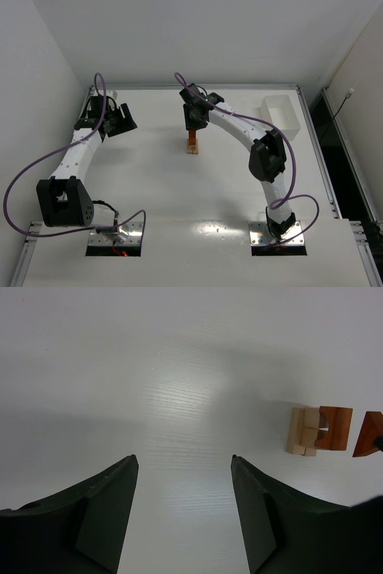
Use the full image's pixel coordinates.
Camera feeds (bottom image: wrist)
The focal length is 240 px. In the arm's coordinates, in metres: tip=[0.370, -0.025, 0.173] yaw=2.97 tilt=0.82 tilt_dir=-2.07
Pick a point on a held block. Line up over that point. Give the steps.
Held block: pixel (368, 433)
Going straight down, the gripper lands at: (147, 433)
Error right in the image ≈ 0.241 m
Error up in the image ≈ 0.000 m
Image right, in the arm's axes = (cos(yaw), sin(yaw)) = (cos(2.97), sin(2.97)) = (-0.985, 0.171)
Image up, in the arm's axes = (-sin(yaw), cos(yaw)) = (-0.171, -0.985)
Move = error right * image right + error up * image up = 0.241 * (-0.985, 0.171) + 0.000 * (-0.171, -0.985) = (-0.237, 0.041) m
New position = tip + move = (0.370, -0.025) + (-0.237, 0.041) = (0.133, 0.016) m
Distance to move = sqrt((-0.237)^2 + 0.041^2) = 0.241 m
Lined up before the move (within 0.02 m)? 0.241 >= 0.02, so no
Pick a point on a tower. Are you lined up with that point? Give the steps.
Tower: pixel (313, 430)
Going straight down, the gripper lands at: (147, 433)
Error right in the image ≈ 0.239 m
Error up in the image ≈ -0.004 m
Image right, in the arm's axes = (cos(yaw), sin(yaw)) = (cos(2.97), sin(2.97)) = (-0.985, 0.171)
Image up, in the arm's axes = (-sin(yaw), cos(yaw)) = (-0.171, -0.985)
Move = error right * image right + error up * image up = 0.239 * (-0.985, 0.171) + (-0.004) * (-0.171, -0.985) = (-0.235, 0.045) m
New position = tip + move = (0.370, -0.025) + (-0.235, 0.045) = (0.135, 0.020) m
Distance to move = sqrt((-0.235)^2 + 0.045^2) = 0.239 m
Lined up (within 0.02 m)? 0.239 >= 0.02, so no
